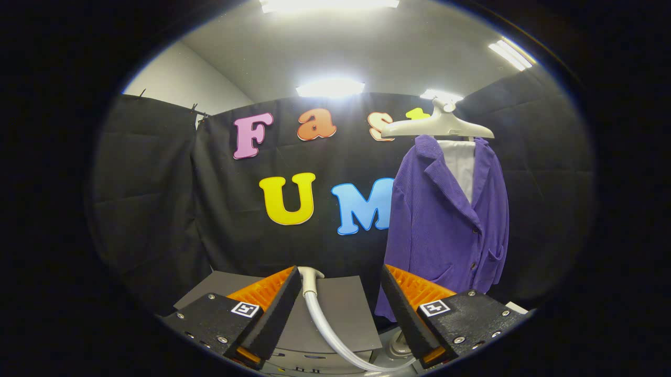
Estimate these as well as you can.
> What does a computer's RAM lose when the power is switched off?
The data stored in it.
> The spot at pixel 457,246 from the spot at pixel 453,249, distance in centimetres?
1.4
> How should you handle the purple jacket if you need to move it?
Lift it by its hanger so the fabric doesn't get creased or dragged.
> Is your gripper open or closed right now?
It's open.
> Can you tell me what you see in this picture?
A purple jacket hangs on a white hanger in front of a black curtain decorated with big colourful letters, with a pale hose and my gripper's two orange-lined fingers below.
